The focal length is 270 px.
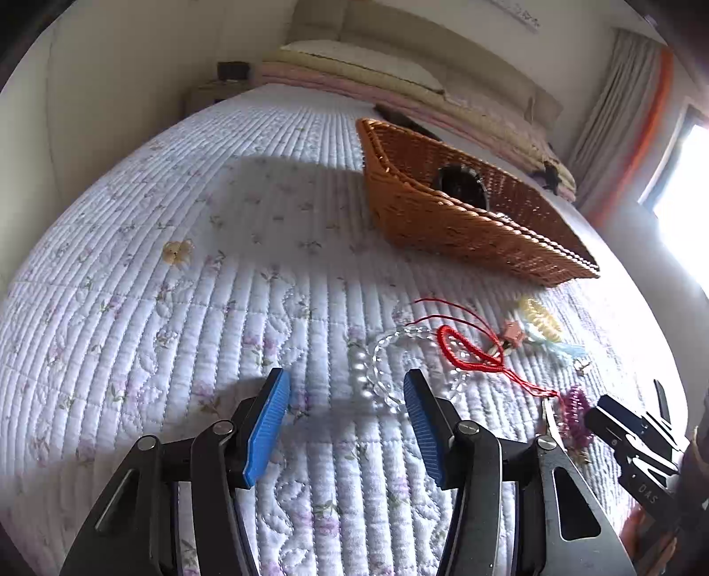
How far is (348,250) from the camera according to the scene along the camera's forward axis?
192 mm

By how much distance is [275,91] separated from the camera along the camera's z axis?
2.016ft

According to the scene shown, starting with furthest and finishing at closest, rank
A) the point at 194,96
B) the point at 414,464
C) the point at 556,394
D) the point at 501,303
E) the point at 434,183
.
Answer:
the point at 194,96, the point at 434,183, the point at 501,303, the point at 556,394, the point at 414,464

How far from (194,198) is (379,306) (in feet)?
0.558

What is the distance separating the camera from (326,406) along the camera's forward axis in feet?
0.390

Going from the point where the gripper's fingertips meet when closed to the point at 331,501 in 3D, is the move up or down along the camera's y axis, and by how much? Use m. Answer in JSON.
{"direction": "down", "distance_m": 0.047}

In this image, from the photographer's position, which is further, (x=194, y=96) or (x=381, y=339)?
(x=194, y=96)

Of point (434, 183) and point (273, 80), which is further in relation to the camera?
point (273, 80)

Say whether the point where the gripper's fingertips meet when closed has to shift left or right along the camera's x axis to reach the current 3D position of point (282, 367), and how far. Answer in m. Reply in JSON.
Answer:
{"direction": "left", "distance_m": 0.031}

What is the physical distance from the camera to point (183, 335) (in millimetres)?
118

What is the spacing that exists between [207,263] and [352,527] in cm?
15.9

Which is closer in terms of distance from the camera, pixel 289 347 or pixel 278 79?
pixel 289 347

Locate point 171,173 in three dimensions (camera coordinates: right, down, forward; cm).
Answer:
(-17.2, -12.6, 20.3)

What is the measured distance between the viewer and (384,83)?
0.815 m

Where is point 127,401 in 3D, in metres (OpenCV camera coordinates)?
(-0.100, 0.045, 0.088)

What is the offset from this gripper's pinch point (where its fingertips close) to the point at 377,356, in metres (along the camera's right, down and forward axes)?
(0.016, -0.006, 0.013)

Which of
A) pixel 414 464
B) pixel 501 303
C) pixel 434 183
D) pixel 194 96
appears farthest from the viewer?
pixel 194 96

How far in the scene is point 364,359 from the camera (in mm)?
140

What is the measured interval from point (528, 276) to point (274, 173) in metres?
0.280

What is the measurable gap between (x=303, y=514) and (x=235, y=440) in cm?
4.7

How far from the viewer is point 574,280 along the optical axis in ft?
1.044

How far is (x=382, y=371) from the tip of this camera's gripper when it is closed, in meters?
0.019

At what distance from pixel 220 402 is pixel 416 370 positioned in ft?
0.285

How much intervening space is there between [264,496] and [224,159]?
29.3 centimetres

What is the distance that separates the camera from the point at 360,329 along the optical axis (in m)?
0.152

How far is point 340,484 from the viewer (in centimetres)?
9.7

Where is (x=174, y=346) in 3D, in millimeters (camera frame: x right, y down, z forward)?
(-84, 21, 113)
